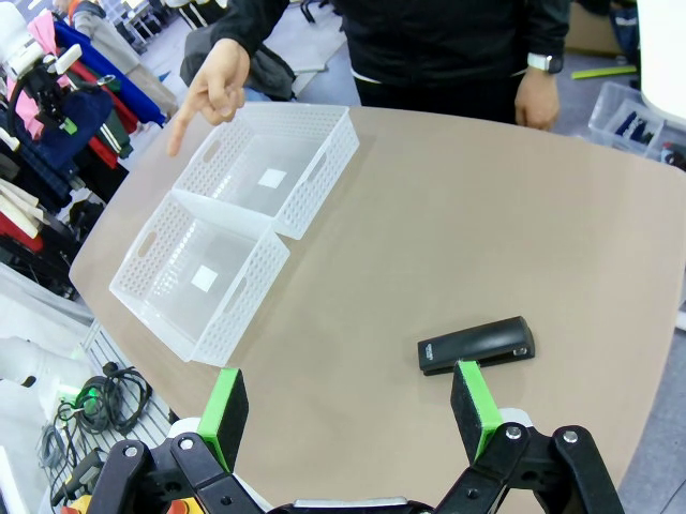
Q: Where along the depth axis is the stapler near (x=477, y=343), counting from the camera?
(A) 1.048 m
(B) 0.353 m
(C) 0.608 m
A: (B)
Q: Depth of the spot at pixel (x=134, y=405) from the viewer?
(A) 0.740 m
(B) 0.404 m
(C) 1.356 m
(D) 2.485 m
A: (A)
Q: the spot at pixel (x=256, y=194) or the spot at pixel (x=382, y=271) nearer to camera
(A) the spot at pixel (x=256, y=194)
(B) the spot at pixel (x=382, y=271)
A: (B)
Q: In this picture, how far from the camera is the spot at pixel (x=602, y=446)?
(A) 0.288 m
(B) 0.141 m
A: (A)
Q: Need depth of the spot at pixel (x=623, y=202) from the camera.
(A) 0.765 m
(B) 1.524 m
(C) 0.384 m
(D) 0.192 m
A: (C)
